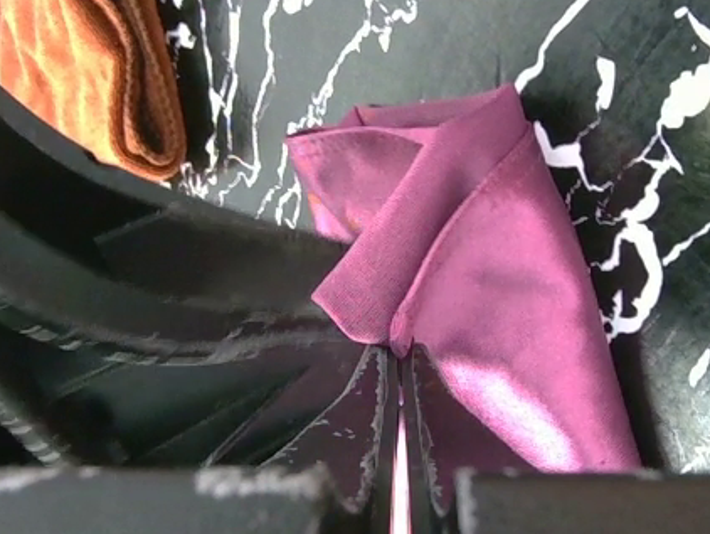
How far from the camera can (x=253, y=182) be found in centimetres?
26.7

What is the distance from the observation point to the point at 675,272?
0.476 feet

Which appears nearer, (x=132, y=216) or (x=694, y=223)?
(x=694, y=223)

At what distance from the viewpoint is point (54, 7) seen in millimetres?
299

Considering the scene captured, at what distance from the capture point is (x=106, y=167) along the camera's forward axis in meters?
0.16

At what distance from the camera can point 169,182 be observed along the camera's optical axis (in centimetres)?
31.9

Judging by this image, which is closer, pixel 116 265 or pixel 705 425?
pixel 705 425

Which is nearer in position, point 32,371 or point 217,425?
point 32,371

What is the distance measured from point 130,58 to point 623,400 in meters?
0.23

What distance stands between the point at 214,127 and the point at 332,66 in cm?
8.0

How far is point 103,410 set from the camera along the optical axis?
0.440 ft

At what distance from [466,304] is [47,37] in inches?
10.52

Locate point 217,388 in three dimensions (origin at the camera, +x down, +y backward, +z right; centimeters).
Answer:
(2.6, -14.5, -2.9)

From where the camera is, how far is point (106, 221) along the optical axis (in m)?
0.16

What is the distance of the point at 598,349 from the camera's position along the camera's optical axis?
6.06 inches

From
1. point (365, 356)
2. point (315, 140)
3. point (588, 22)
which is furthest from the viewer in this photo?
point (315, 140)

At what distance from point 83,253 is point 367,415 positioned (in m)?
0.10

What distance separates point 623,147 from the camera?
148 mm

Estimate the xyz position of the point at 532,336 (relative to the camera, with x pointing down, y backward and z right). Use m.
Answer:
(0.016, -0.152, 0.042)

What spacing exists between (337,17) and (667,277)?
129mm

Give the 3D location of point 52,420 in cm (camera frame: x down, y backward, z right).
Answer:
(2.7, -12.0, -5.3)

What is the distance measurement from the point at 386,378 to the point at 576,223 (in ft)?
0.24

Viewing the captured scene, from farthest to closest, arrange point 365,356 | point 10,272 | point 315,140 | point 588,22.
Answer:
point 315,140
point 588,22
point 365,356
point 10,272
